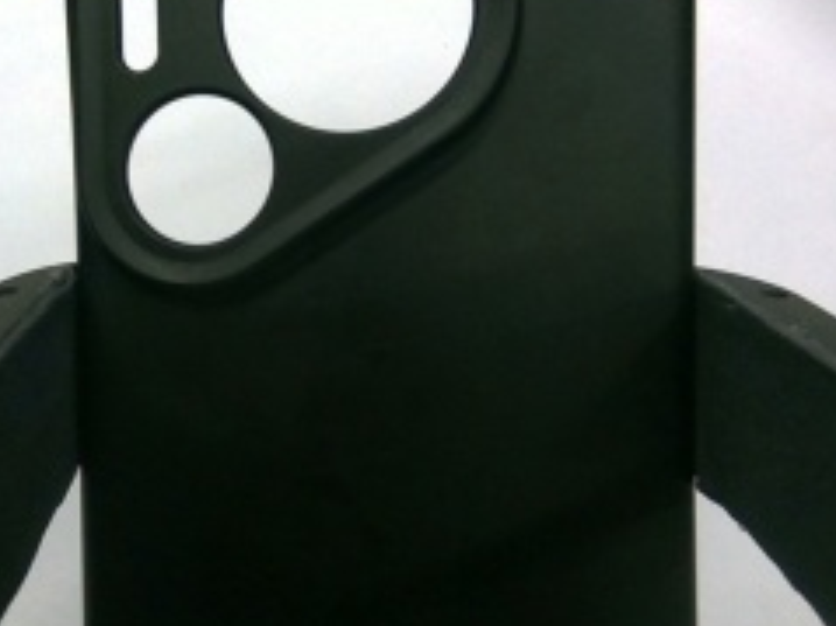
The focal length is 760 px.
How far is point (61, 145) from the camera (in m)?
0.263
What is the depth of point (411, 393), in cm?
8.2
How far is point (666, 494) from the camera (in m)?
0.084
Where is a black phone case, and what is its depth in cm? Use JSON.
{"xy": [383, 435], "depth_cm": 8.2}
